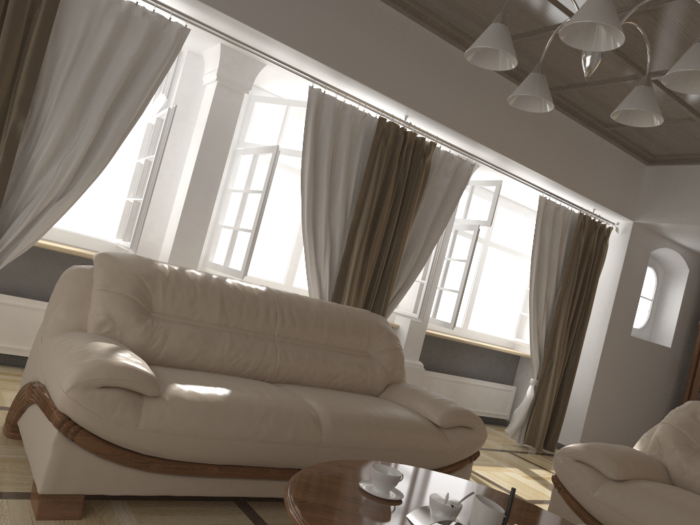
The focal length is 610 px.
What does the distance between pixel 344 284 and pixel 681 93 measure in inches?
107

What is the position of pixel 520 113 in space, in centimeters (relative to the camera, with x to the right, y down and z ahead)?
(134, -117, 477)

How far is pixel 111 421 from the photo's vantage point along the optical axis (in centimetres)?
207

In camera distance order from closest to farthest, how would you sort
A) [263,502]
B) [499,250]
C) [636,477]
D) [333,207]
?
[263,502], [636,477], [333,207], [499,250]

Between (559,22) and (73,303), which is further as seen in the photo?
(559,22)

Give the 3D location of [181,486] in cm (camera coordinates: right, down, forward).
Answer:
(-64, 85, 229)

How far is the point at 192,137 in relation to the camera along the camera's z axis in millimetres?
4082

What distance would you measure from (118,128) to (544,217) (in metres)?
3.65

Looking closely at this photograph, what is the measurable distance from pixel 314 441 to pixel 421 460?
0.64 meters

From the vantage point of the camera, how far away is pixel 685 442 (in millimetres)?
3134

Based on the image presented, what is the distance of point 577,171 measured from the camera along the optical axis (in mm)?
5241

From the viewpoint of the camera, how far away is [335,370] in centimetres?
322

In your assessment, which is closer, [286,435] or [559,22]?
[286,435]

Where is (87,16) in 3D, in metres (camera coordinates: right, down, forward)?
(-1.36, -1.28, 3.15)

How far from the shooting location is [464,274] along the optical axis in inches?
202

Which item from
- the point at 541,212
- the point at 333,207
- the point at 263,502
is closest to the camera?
the point at 263,502

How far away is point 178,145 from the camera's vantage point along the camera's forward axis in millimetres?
4209

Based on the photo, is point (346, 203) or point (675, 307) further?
point (675, 307)

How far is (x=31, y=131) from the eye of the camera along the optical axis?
3.12 metres

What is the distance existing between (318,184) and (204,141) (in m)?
0.79

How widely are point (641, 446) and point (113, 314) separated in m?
2.87

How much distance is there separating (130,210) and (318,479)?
253 cm

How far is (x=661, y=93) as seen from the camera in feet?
14.0
